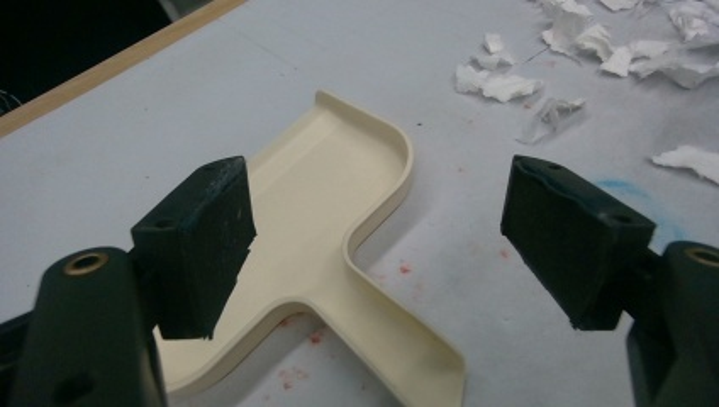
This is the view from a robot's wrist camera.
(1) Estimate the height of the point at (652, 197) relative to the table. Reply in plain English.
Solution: The point at (652, 197) is 0 millimetres above the table.
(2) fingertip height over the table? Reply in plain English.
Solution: The fingertips are 77 millimetres off the table.
